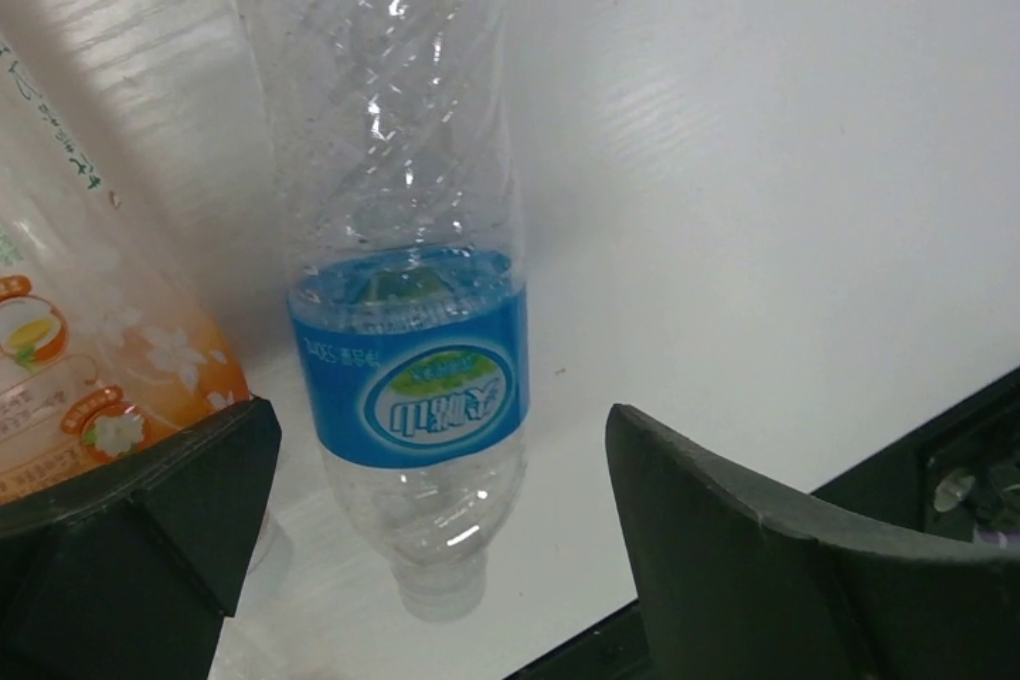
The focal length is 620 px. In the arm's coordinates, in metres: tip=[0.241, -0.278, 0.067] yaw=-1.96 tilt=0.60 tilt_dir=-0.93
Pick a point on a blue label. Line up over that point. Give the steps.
Blue label: at (410, 369)
Going straight down, the gripper lands at: (436, 409)
Error right in the picture: about -0.006 m
Error up in the picture: about 0.012 m
Picture right, in the arm's axes = (cos(yaw), sin(yaw)) = (cos(-1.96), sin(-1.96)) = (-0.379, -0.925)
Picture up, in the arm's axes = (-sin(yaw), cos(yaw)) = (0.925, -0.379)
Move = error right * picture right + error up * picture up = -0.006 * (-0.379, -0.925) + 0.012 * (0.925, -0.379) = (0.013, 0.001) m
Goal = tip + move = (0.241, -0.278) + (0.013, 0.001) = (0.254, -0.277) m
Length of the move = sqrt(0.013^2 + 0.001^2) = 0.013 m
Lined up before moving (within 0.02 m)? 0.013 < 0.02, so yes
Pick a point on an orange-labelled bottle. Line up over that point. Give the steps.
Orange-labelled bottle: at (20, 354)
Going straight down, the gripper lands at: (436, 409)
Error right in the picture: about -0.083 m
Error up in the picture: about 0.028 m
Picture right, in the arm's axes = (cos(yaw), sin(yaw)) = (cos(-1.96), sin(-1.96)) = (-0.379, -0.925)
Picture up, in the arm's axes = (-sin(yaw), cos(yaw)) = (0.925, -0.379)
Move = error right * picture right + error up * picture up = -0.083 * (-0.379, -0.925) + 0.028 * (0.925, -0.379) = (0.057, 0.066) m
Goal = tip + move = (0.241, -0.278) + (0.057, 0.066) = (0.298, -0.212) m
Length of the move = sqrt(0.057^2 + 0.066^2) = 0.087 m
Lined up before moving (within 0.02 m)? 0.087 >= 0.02, so no
